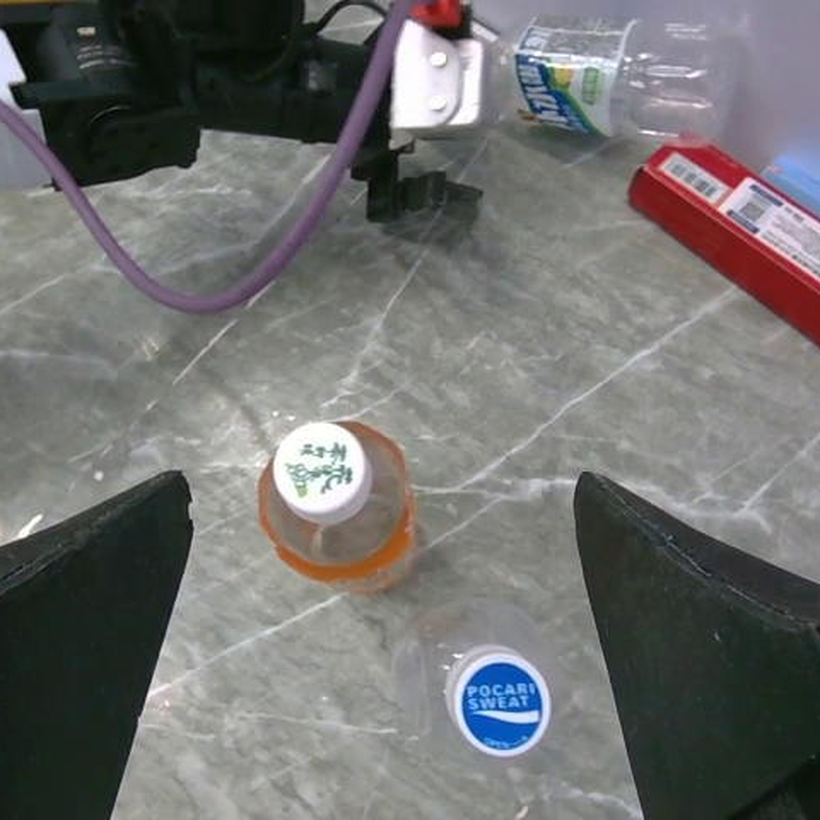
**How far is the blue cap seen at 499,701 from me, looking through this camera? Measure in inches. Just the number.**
7.9

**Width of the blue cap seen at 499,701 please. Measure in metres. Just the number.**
0.033

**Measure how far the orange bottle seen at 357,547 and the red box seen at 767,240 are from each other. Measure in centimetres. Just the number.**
36.1

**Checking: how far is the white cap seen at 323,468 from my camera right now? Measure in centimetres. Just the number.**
21.0

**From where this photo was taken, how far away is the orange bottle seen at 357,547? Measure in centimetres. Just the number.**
23.7

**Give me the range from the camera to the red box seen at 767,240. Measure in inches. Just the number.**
17.2

